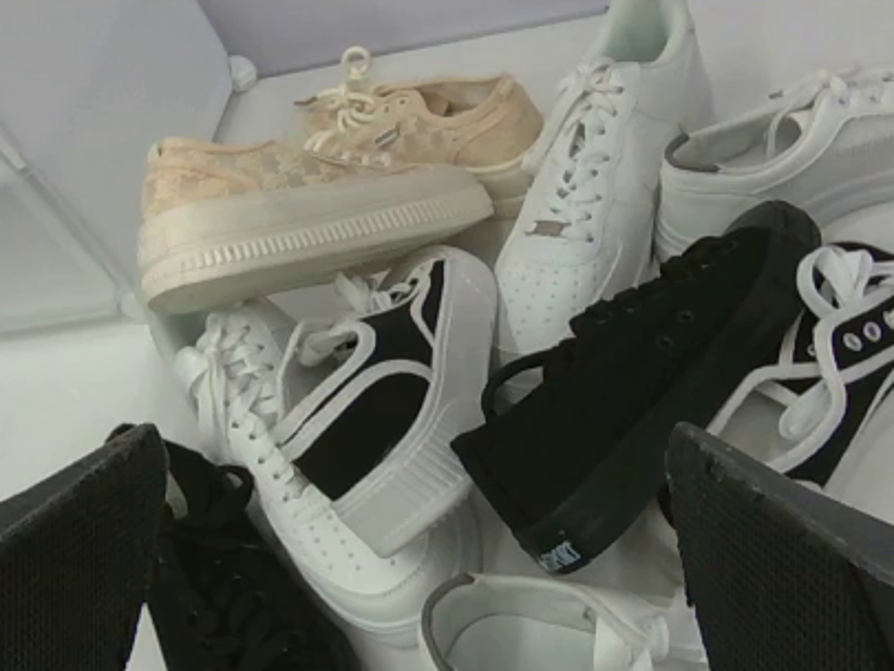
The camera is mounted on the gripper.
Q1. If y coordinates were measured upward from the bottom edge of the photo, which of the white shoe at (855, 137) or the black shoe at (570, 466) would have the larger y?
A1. the white shoe

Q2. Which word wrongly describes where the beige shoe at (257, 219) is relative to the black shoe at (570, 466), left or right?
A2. right

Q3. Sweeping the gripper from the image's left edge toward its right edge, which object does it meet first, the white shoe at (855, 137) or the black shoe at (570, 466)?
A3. the black shoe

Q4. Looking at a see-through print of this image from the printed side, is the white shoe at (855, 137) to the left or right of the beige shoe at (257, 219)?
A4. right

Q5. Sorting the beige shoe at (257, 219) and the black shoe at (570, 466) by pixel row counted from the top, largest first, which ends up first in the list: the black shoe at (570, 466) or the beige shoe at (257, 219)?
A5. the black shoe

